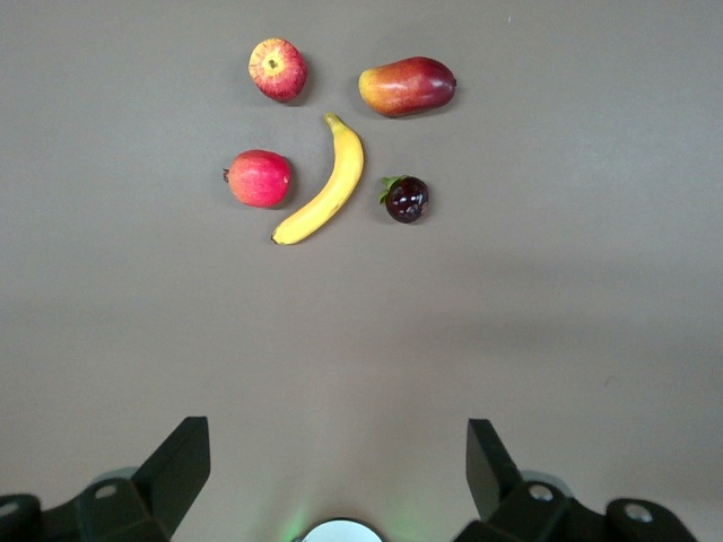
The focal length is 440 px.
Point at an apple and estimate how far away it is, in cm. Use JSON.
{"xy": [277, 64], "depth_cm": 53.1}
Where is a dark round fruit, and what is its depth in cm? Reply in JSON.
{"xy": [408, 197], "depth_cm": 56.5}
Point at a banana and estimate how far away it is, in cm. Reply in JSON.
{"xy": [328, 202], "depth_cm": 58.2}
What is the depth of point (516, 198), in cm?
60.6
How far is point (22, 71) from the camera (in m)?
0.607
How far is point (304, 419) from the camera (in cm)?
68.3
